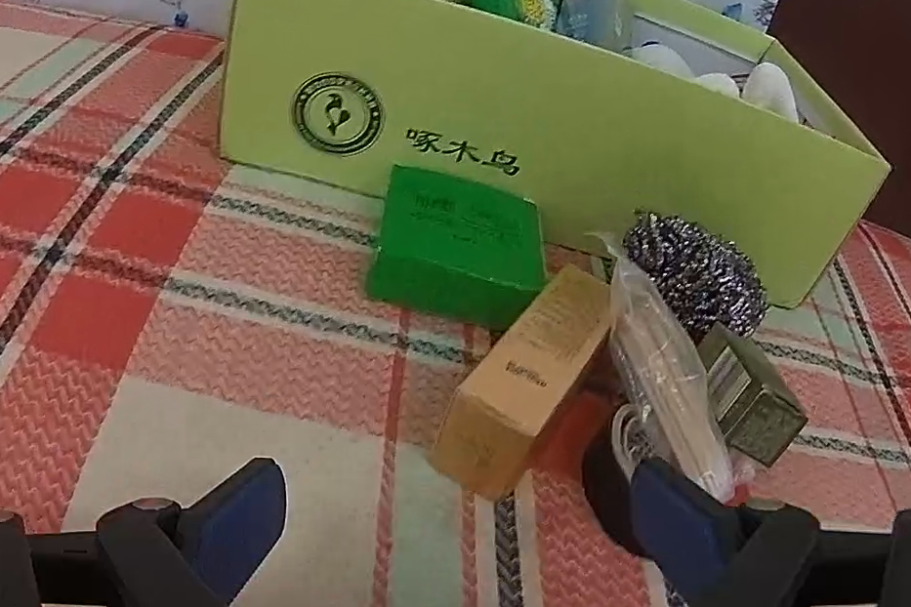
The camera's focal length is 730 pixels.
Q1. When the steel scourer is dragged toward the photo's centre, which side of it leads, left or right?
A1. Left

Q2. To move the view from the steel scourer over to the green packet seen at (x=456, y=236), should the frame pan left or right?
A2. Left

